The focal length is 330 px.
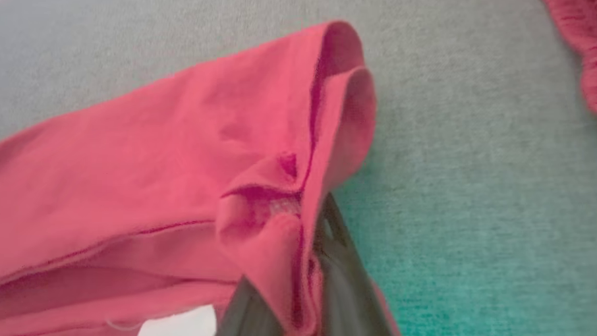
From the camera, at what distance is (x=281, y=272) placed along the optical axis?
0.072 metres

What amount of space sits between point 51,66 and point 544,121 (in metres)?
0.285

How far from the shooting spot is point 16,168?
0.156m

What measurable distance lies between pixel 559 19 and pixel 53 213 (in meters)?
0.225

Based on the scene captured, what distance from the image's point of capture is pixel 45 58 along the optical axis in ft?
0.750

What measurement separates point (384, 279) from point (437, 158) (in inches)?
1.89

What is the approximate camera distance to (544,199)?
0.344 feet

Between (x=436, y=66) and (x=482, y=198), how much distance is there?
60mm

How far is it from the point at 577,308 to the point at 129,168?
16.5 cm

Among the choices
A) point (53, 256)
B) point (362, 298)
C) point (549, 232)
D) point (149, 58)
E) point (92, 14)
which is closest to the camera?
point (362, 298)

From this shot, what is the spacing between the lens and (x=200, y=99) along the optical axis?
0.135 m

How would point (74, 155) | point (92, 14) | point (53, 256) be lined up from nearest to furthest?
point (53, 256) < point (74, 155) < point (92, 14)

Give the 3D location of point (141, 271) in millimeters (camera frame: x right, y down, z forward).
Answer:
(-58, 38, 119)

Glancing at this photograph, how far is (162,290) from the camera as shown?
0.115 meters

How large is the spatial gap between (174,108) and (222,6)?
0.294 feet

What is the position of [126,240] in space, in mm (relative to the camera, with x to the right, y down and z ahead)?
(-62, 26, 117)

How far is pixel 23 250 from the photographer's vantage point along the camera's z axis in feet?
0.423

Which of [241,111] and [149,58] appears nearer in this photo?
[241,111]

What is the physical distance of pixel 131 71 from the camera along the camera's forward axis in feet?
0.621

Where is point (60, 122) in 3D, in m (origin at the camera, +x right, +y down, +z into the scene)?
(-0.119, -0.023, 0.161)

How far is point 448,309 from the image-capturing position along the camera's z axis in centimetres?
10.0

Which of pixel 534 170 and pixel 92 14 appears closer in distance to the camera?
pixel 534 170

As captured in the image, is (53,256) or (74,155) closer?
(53,256)
